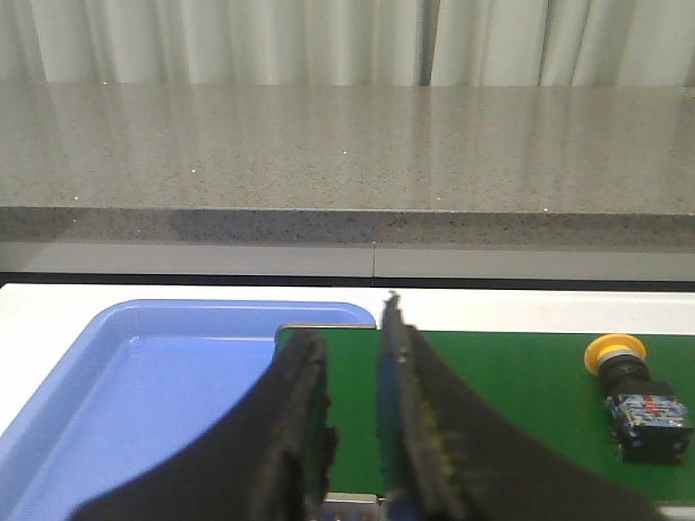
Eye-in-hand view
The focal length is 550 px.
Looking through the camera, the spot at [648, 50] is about 44.0 in away.
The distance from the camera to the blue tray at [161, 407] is 18.2 in.
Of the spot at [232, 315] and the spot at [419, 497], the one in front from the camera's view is the spot at [419, 497].
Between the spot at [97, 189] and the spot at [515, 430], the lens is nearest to the spot at [515, 430].
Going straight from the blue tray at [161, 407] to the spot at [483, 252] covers 13.8 in.
